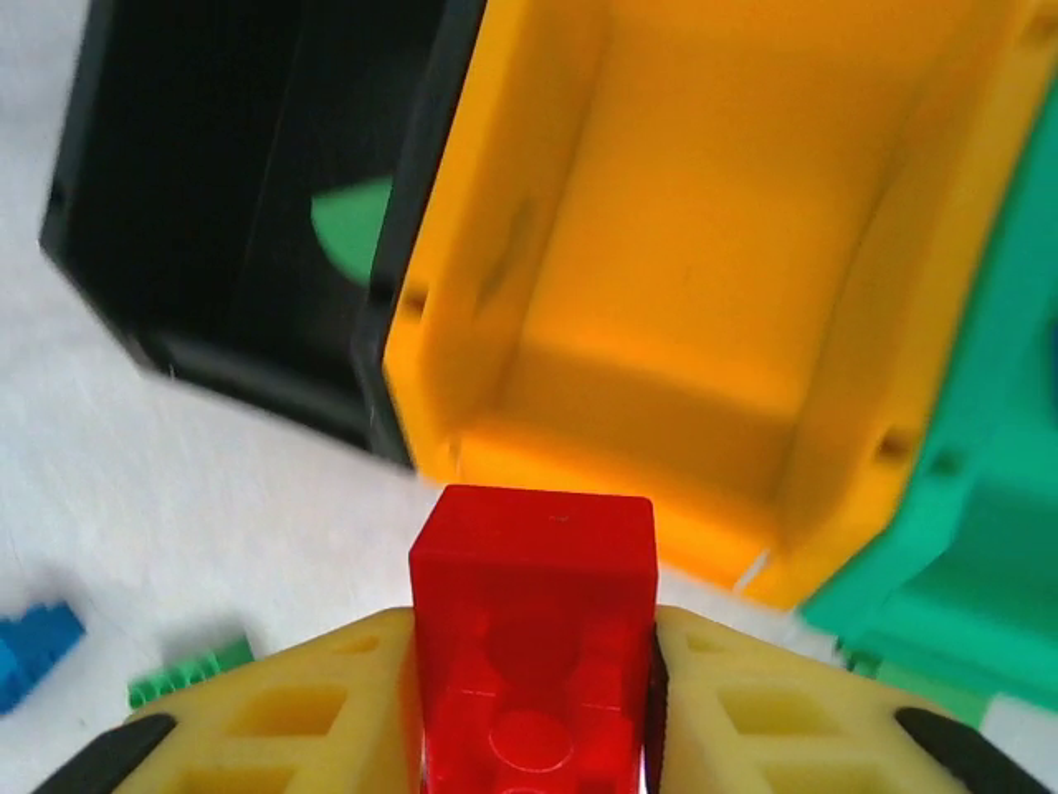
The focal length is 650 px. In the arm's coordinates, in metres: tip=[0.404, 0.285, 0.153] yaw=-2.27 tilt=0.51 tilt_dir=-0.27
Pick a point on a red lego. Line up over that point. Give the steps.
Red lego: at (534, 583)
Where the gripper would land: (531, 644)
Gap right in the picture ≈ 0.004 m
Gap up in the picture ≈ 0.012 m
Picture right, in the arm's axes = (cos(yaw), sin(yaw)) = (cos(-2.27), sin(-2.27)) = (-0.644, -0.765)
Picture up, in the arm's axes = (-sin(yaw), cos(yaw)) = (0.765, -0.644)
Move = gap right * picture right + gap up * picture up = 0.004 * (-0.644, -0.765) + 0.012 * (0.765, -0.644) = (0.007, -0.011) m
Target = tip + move = (0.404, 0.285) + (0.007, -0.011) = (0.411, 0.274) m
Distance to move = sqrt(0.007^2 + (-0.011)^2) = 0.013 m
Lined up to begin with (within 0.02 m)? 0.013 < 0.02, so yes
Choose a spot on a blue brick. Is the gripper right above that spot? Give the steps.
Blue brick: at (35, 640)
Where the gripper would land: (531, 644)
Gap right in the picture ≈ -0.248 m
Gap up in the picture ≈ -0.067 m
Picture right, in the arm's axes = (cos(yaw), sin(yaw)) = (cos(-2.27), sin(-2.27)) = (-0.644, -0.765)
Picture up, in the arm's axes = (-sin(yaw), cos(yaw)) = (0.765, -0.644)
Move = gap right * picture right + gap up * picture up = -0.248 * (-0.644, -0.765) + (-0.067) * (0.765, -0.644) = (0.108, 0.233) m
Target = tip + move = (0.404, 0.285) + (0.108, 0.233) = (0.512, 0.518) m
Distance to move = sqrt(0.108^2 + 0.233^2) = 0.257 m
Lined up (within 0.02 m)? 0.257 >= 0.02, so no
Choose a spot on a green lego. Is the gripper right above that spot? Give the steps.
Green lego: at (189, 670)
Where the gripper would land: (531, 644)
Gap right in the picture ≈ -0.171 m
Gap up in the picture ≈ -0.072 m
Picture right, in the arm's axes = (cos(yaw), sin(yaw)) = (cos(-2.27), sin(-2.27)) = (-0.644, -0.765)
Picture up, in the arm's axes = (-sin(yaw), cos(yaw)) = (0.765, -0.644)
Move = gap right * picture right + gap up * picture up = -0.171 * (-0.644, -0.765) + (-0.072) * (0.765, -0.644) = (0.055, 0.177) m
Target = tip + move = (0.404, 0.285) + (0.055, 0.177) = (0.459, 0.462) m
Distance to move = sqrt(0.055^2 + 0.177^2) = 0.185 m
Lined up (within 0.02 m)? 0.185 >= 0.02, so no
